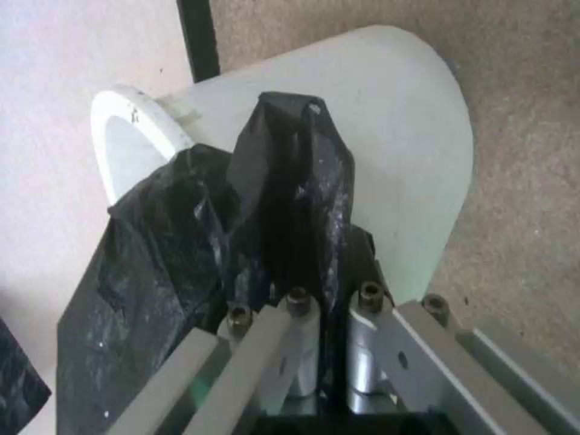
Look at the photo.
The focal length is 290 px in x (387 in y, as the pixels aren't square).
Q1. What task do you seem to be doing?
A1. Handling a black plastic bag by a white bin

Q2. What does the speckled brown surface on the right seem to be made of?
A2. It looks like carpet or a similar rough, speckled floor covering.

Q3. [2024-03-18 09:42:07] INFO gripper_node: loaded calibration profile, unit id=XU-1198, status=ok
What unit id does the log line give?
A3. XU-1198

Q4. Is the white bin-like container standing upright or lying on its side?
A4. Lying on its side

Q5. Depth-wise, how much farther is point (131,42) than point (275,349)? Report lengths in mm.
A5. around 351 millimeters

